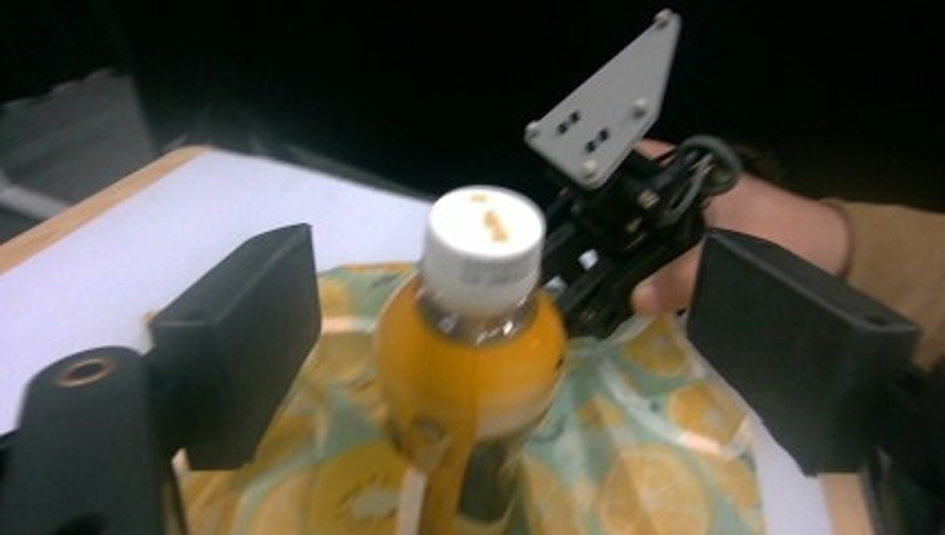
Which way should the gripper drift, right or left, to bump into the cloth located at x=638, y=458?
Answer: Right
Is the part of the cloth located at x=638, y=458 lost if only the right half of the frame is kept?
Answer: No
